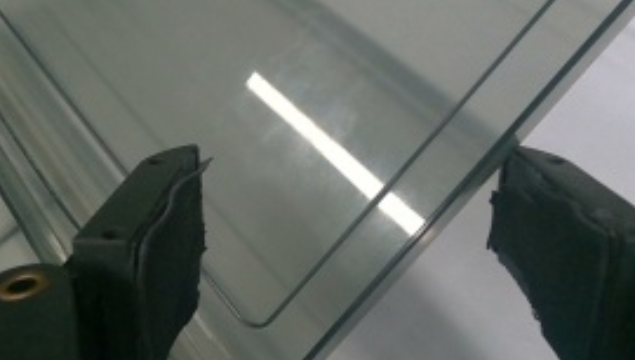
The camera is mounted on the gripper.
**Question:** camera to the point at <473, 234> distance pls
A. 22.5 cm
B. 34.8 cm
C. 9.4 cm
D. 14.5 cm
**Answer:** D

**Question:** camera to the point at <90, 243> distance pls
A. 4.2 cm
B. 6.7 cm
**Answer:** B

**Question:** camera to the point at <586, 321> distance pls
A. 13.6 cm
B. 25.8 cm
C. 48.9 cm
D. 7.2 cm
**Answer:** D

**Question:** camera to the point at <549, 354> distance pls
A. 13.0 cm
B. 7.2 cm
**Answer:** A

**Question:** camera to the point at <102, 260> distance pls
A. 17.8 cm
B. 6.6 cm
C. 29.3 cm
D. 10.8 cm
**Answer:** B

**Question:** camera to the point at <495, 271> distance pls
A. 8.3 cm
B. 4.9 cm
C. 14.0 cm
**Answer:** C

